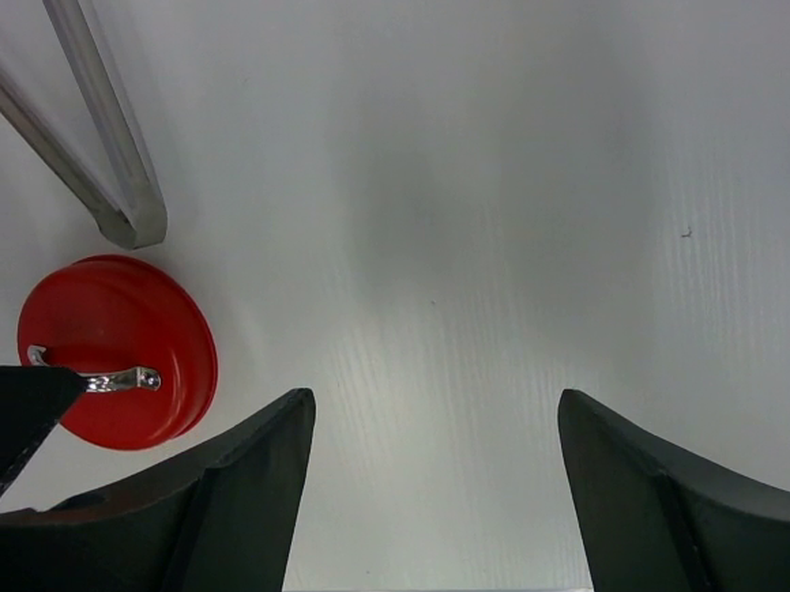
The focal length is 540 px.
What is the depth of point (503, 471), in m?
0.279
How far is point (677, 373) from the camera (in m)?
0.249
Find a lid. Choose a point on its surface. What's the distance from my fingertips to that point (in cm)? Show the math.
Where the fingertips would meet: pixel (434, 402), depth ≈ 14.9 cm
Lid: pixel (115, 353), depth ≈ 26.8 cm
Ahead = object depth - fingertip depth = 26.8 - 14.9 = 11.9 cm
Right of the fingertips ≈ -16.4 cm
Down from the fingertips ≈ -0.9 cm
Distance = sqrt(ahead^2 + right^2 + down^2) = sqrt(11.9^2 + (-16.4)^2 + (-0.9)^2) = 20.3 cm
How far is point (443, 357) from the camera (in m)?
0.267
